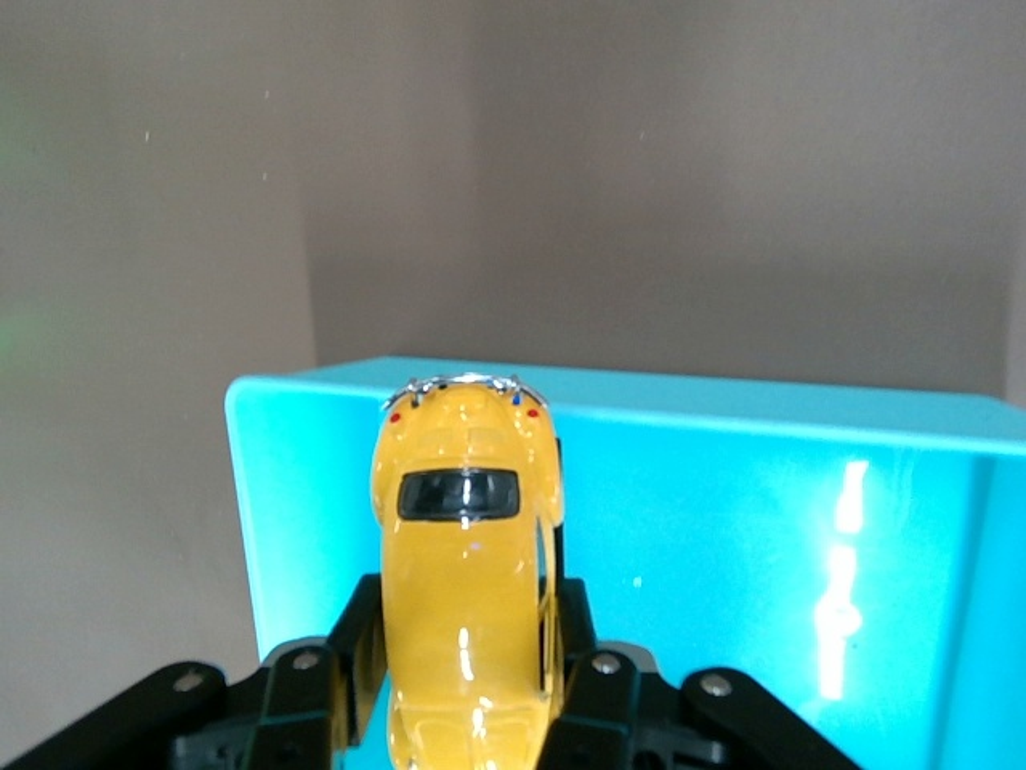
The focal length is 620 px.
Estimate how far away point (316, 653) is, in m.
0.118
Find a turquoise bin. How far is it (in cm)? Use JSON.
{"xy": [818, 538], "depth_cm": 28.9}
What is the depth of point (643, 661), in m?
0.240
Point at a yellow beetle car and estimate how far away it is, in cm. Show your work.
Location: (465, 480)
Opposite edges: (382, 571), (560, 571)
Size in the image = 560 − 382 = 178 px
Real size ≈ 4.2 cm
Depth = focal length × real size ÷ size in the image = 620 × 4.2 ÷ 178 = 14.6 cm
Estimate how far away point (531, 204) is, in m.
0.299
